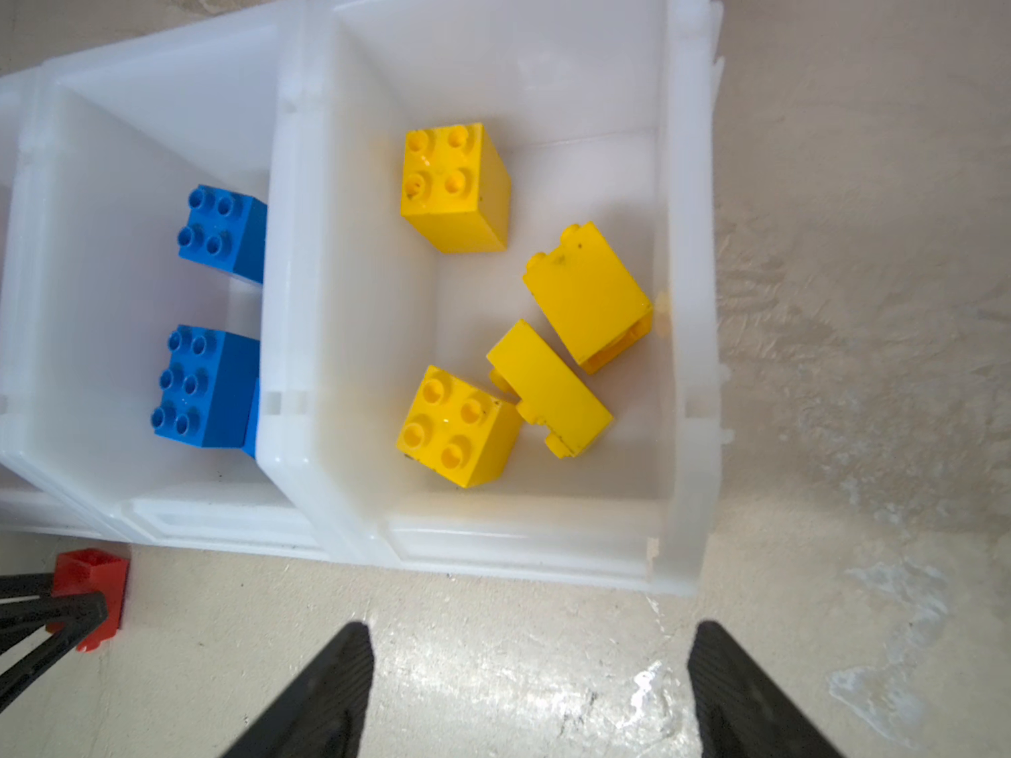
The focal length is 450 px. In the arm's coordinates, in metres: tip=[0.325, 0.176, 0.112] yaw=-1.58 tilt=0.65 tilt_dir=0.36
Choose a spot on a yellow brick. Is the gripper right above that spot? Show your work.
Yellow brick: pixel (460, 428)
Where the gripper would land: (574, 579)
Offset right in the image: about -0.038 m
Offset up in the image: about 0.048 m
Image right, in the arm's axes = (cos(yaw), sin(yaw)) = (cos(-1.58), sin(-1.58)) = (-0.009, -1.000)
Image up, in the arm's axes = (-sin(yaw), cos(yaw)) = (1.000, -0.009)
Move = offset right * image right + offset up * image up = -0.038 * (-0.009, -1.000) + 0.048 * (1.000, -0.009) = (0.048, 0.038) m
New position = tip + move = (0.325, 0.176) + (0.048, 0.038) = (0.373, 0.214) m
Distance to move = sqrt(0.048^2 + 0.038^2) = 0.061 m
Lined up (within 0.02 m)? 0.061 >= 0.02, so no
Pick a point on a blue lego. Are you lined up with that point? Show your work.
Blue lego: pixel (223, 236)
Where the gripper would land: (574, 579)
Offset right in the image: about -0.145 m
Offset up in the image: about 0.126 m
Image right, in the arm's axes = (cos(yaw), sin(yaw)) = (cos(-1.58), sin(-1.58)) = (-0.009, -1.000)
Image up, in the arm's axes = (-sin(yaw), cos(yaw)) = (1.000, -0.009)
Move = offset right * image right + offset up * image up = -0.145 * (-0.009, -1.000) + 0.126 * (1.000, -0.009) = (0.127, 0.144) m
New position = tip + move = (0.325, 0.176) + (0.127, 0.144) = (0.452, 0.320) m
Distance to move = sqrt(0.127^2 + 0.144^2) = 0.192 m
Lined up (within 0.02 m)? 0.192 >= 0.02, so no
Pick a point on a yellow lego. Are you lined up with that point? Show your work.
Yellow lego: pixel (456, 185)
Where the gripper would land: (574, 579)
Offset right in the image: about -0.040 m
Offset up in the image: about 0.132 m
Image right, in the arm's axes = (cos(yaw), sin(yaw)) = (cos(-1.58), sin(-1.58)) = (-0.009, -1.000)
Image up, in the arm's axes = (-sin(yaw), cos(yaw)) = (1.000, -0.009)
Move = offset right * image right + offset up * image up = -0.040 * (-0.009, -1.000) + 0.132 * (1.000, -0.009) = (0.132, 0.039) m
New position = tip + move = (0.325, 0.176) + (0.132, 0.039) = (0.457, 0.215) m
Distance to move = sqrt(0.132^2 + 0.039^2) = 0.138 m
Lined up (within 0.02 m)? 0.138 >= 0.02, so no
